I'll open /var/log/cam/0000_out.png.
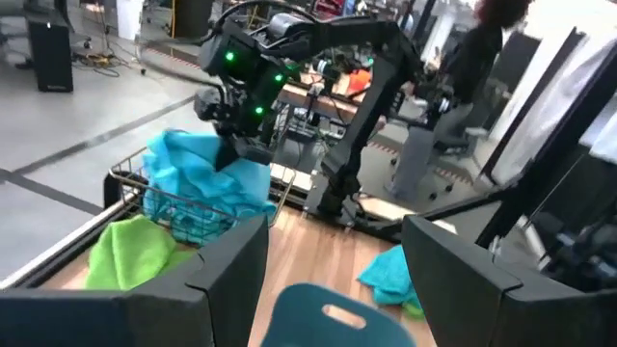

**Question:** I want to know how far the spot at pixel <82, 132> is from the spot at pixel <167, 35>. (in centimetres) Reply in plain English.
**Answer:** That's roughly 376 cm.

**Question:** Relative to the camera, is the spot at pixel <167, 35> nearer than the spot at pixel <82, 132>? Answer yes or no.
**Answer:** No.

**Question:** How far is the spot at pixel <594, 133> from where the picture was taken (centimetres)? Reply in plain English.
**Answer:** 266 cm from the camera.

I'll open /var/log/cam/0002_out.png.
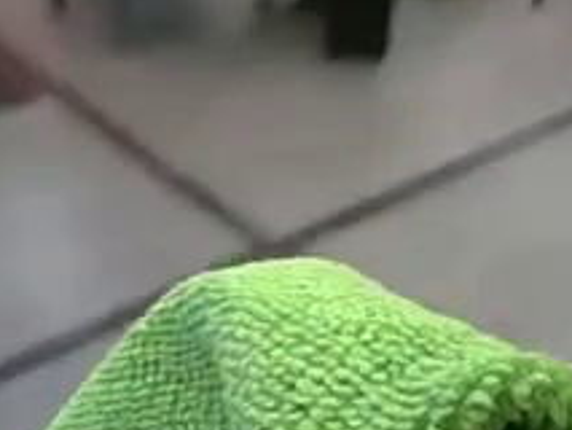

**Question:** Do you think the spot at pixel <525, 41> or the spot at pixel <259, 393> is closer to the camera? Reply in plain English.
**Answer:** The nearer one is the spot at pixel <259, 393>.

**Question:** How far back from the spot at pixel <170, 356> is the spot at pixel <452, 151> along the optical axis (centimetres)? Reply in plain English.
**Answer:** 291 cm, approximately.

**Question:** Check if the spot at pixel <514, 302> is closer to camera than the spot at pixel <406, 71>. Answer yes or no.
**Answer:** Yes.

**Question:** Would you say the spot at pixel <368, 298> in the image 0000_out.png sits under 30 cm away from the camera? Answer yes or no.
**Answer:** No.

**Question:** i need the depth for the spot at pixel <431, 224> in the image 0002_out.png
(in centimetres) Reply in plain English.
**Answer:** About 264 cm from the camera.

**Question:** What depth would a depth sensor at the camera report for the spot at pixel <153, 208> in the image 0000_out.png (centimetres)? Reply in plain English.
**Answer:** 53 cm.

